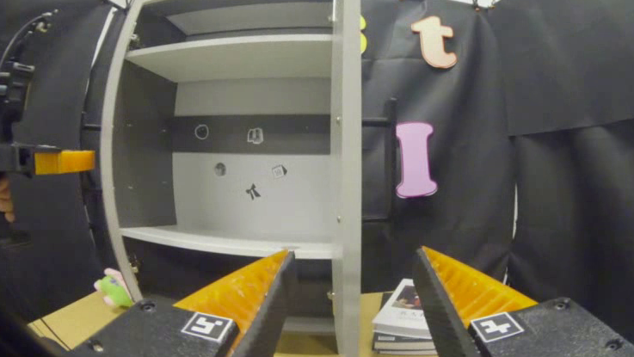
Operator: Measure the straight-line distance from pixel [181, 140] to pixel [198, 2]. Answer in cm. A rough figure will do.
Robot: Estimated: 46 cm.
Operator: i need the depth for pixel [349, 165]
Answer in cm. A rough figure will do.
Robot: It's 21 cm away.
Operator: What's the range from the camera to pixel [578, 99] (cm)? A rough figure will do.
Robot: Approximately 54 cm.
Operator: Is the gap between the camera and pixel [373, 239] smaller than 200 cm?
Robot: Yes.
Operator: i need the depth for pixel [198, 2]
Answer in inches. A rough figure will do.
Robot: Its depth is about 19 in.
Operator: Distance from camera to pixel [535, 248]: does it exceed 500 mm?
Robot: Yes.
